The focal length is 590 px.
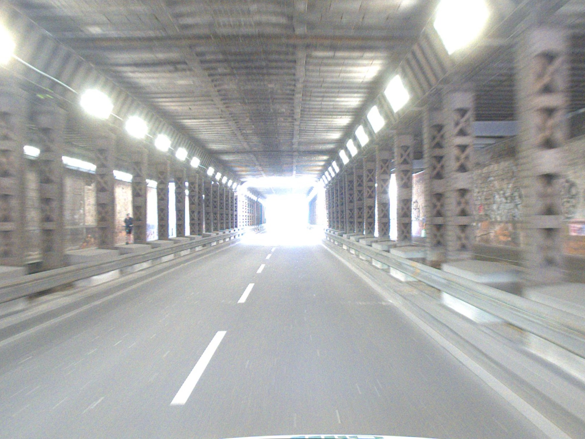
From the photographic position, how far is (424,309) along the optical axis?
9.27 metres

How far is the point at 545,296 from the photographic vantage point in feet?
18.8

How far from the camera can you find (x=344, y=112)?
18.9m

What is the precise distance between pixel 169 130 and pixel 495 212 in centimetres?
1458

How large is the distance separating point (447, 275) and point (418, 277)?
217cm

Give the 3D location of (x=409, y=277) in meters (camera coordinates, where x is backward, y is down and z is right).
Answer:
(-12.78, 1.21, 2.54)

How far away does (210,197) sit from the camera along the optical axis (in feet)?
112

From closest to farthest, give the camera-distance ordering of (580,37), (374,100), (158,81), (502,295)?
(580,37), (502,295), (158,81), (374,100)

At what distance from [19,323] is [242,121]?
13135 mm

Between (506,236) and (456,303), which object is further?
(506,236)

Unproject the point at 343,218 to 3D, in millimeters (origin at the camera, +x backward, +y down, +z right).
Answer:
(-34324, -51, 2975)

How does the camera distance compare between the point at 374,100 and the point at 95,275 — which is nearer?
the point at 95,275

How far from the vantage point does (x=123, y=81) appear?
14.2 m

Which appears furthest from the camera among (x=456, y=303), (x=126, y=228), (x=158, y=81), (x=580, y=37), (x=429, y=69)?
(x=126, y=228)

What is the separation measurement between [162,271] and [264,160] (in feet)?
57.9

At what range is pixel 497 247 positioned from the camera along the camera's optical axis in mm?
23409

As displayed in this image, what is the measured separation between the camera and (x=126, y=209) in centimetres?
3930

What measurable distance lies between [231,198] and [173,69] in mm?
35203

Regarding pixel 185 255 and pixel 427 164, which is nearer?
pixel 427 164

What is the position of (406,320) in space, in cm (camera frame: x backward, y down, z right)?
(-917, 150, 178)

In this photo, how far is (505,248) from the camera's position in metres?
22.0

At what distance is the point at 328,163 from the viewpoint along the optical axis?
35891 mm

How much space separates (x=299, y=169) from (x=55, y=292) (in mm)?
29828
